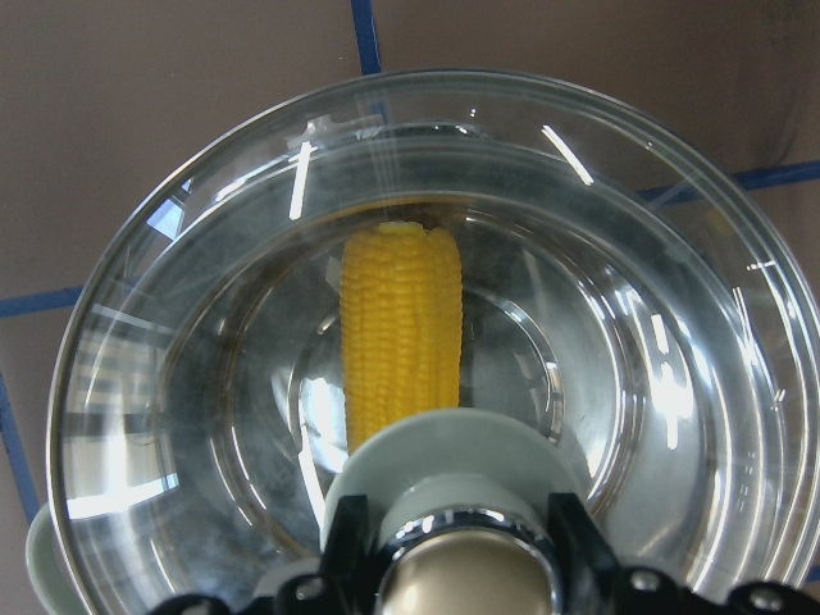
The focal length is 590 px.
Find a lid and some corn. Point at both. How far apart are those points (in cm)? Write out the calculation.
Lid: pixel (194, 386), depth ≈ 22.0 cm
Corn: pixel (400, 333), depth ≈ 23.3 cm
Gap across the image ≈ 7.8 cm
Depth gap = 23.3 − 22.0 = 1.3 cm
Straight-line distance = √(gap across the image² + depth gap²) = √(7.8² + 1.3²) = 7.9 cm
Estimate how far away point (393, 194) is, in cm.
20.1
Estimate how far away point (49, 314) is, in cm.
32.8
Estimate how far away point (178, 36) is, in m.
0.303
